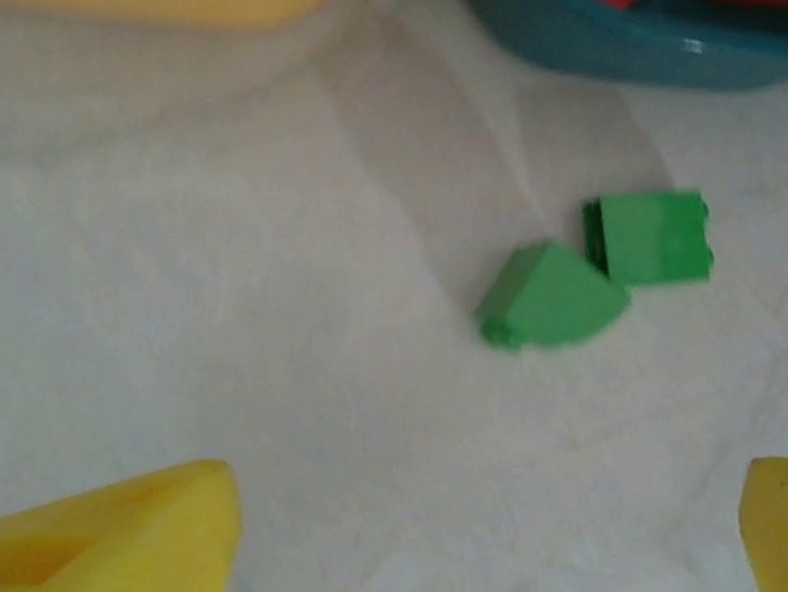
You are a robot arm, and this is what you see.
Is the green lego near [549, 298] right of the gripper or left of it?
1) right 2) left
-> 1)
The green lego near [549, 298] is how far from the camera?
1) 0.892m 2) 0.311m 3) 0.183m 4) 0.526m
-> 3)
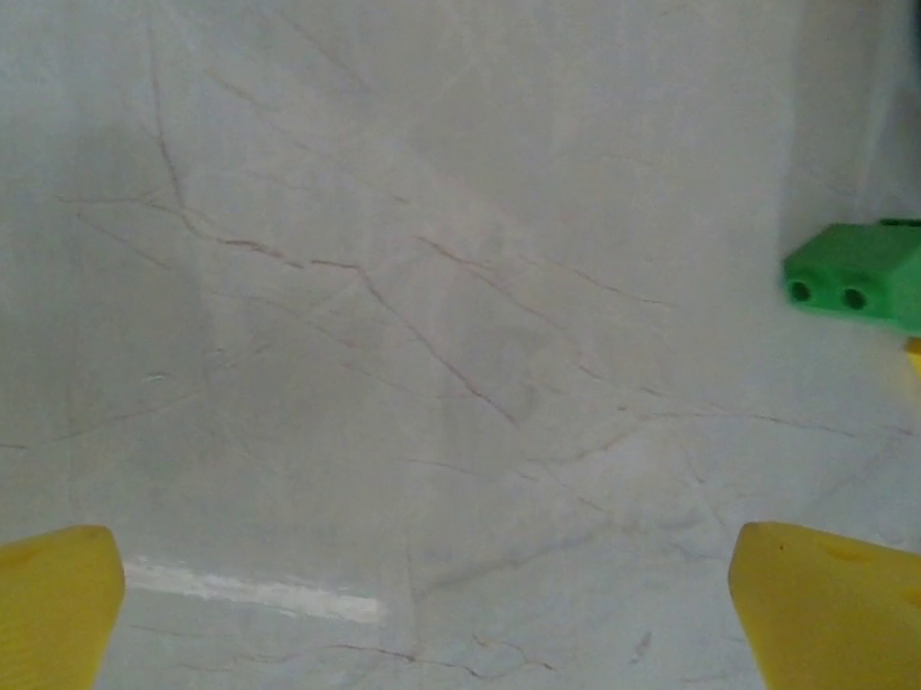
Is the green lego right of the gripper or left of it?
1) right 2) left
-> 1)
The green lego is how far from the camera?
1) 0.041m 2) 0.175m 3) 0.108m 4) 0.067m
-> 2)
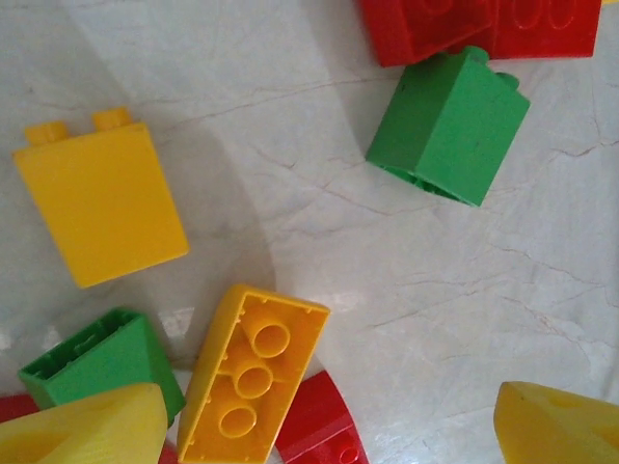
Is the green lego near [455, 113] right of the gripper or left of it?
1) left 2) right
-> 2)
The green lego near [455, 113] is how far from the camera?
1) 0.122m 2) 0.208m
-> 1)
